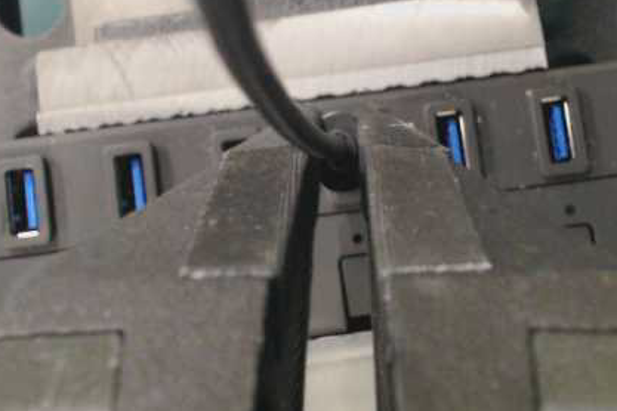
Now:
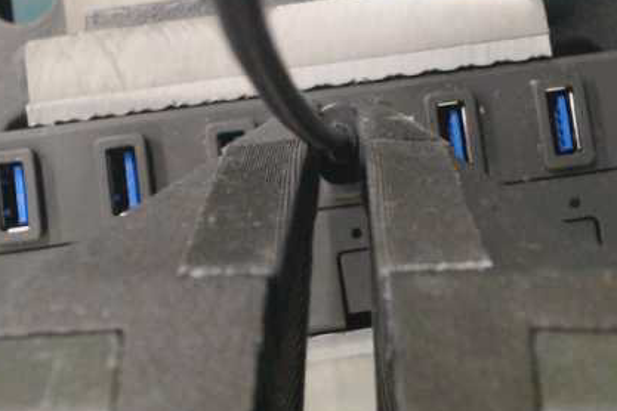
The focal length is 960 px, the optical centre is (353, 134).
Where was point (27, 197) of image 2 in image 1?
[37, 203]
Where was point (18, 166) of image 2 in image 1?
[29, 173]
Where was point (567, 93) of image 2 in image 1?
[562, 104]
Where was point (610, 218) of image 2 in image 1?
[604, 224]
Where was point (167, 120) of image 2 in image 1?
[174, 129]
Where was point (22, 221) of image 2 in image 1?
[32, 226]
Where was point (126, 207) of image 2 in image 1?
[131, 212]
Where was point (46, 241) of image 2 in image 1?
[55, 245]
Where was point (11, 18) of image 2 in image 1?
[19, 31]
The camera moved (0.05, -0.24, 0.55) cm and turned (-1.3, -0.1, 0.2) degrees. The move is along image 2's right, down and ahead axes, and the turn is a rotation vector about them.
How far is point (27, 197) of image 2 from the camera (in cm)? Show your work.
In image 1: (37, 203)
Lens distortion: small
Without the rotation = (37, 203) rotated by (1.3, 0.1, -0.2) degrees = (39, 182)
Shift in y = 182 − 197 = -15 px
Pixels from centre = 182 − 134 = 48 px
Depth = (focal length × move down − pixels from centre × move ahead) / shift = (960 × (-0.24) − 48 × 0.55) / (-15) = (-230.4 − 26.4) / (-15) = -256.8 / (-15) = 17.1 cm
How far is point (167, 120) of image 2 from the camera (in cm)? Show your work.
In image 1: (174, 129)
Lens distortion: small
Without the rotation = (174, 129) rotated by (1.3, 0.1, -0.2) degrees = (176, 108)
Shift in y = 108 − 120 = -12 px
Pixels from centre = 108 − 134 = -26 px
Depth = (focal length × move down − pixels from centre × move ahead) / shift = (960 × (-0.24) − (-26) × 0.55) / (-12) = (-230.4 − (-14.3)) / (-12) = -216.1 / (-12) = 18.0 cm
